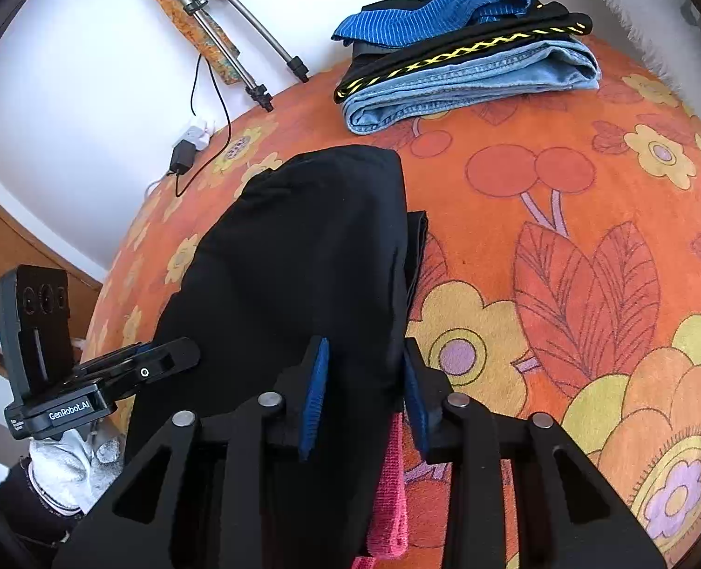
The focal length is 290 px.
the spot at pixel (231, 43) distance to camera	33.9 centimeters
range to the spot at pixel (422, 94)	18.3 centimeters
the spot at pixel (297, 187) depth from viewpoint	15.6 centimeters
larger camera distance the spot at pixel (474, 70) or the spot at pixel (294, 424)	The spot at pixel (474, 70)
